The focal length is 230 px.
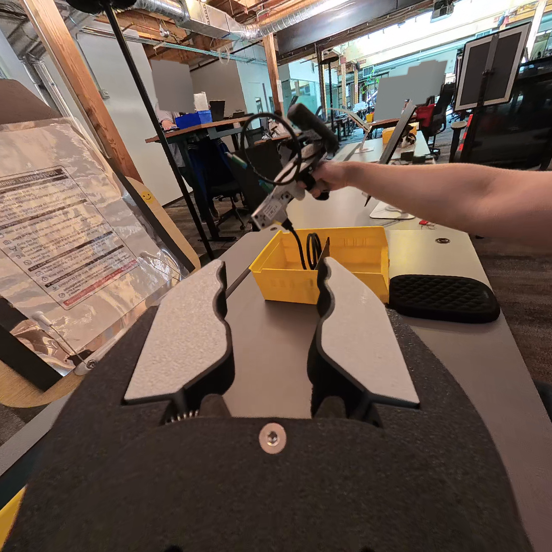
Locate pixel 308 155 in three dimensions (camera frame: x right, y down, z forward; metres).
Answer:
(0.066, -0.250, 0.479)

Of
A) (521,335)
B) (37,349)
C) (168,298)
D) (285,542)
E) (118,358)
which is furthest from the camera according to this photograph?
(521,335)

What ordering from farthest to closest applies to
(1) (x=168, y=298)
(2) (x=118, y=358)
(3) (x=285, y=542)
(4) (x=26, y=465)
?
(4) (x=26, y=465), (1) (x=168, y=298), (2) (x=118, y=358), (3) (x=285, y=542)

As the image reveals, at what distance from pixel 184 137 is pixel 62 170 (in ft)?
7.72

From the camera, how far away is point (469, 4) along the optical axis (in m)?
4.37

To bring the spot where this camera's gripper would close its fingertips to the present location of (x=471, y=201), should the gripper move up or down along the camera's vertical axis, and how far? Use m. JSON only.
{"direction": "up", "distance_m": 0.108}

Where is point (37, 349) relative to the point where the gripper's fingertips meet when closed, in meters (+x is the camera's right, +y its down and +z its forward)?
(-0.297, 0.100, 0.145)

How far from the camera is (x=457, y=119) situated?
4.26 meters

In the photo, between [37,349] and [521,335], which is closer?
[37,349]

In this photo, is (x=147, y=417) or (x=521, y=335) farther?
(x=521, y=335)

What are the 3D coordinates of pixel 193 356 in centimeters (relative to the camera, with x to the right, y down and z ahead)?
(-2.5, 2.5, 7.1)

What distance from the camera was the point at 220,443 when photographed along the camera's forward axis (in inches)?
1.90

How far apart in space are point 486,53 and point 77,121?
1891 mm

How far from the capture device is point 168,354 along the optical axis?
0.07 meters

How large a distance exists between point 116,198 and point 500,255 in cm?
220.9

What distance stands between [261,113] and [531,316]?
1603 millimetres

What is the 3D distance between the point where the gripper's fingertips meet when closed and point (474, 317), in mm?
449

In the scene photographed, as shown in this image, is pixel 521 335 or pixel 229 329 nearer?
pixel 229 329

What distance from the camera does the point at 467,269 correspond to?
534mm

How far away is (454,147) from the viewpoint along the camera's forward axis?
6.049 feet

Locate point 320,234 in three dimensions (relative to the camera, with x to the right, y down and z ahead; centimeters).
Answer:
(12.5, -11.5, 64.3)

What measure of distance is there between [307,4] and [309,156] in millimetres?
6125

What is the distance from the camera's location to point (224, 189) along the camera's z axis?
2.91m

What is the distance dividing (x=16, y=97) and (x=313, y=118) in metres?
0.49

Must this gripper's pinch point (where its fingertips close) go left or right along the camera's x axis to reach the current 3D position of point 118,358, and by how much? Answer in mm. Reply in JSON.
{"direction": "left", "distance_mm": 46}

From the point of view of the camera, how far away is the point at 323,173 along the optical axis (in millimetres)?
485

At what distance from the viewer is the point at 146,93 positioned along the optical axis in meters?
1.62
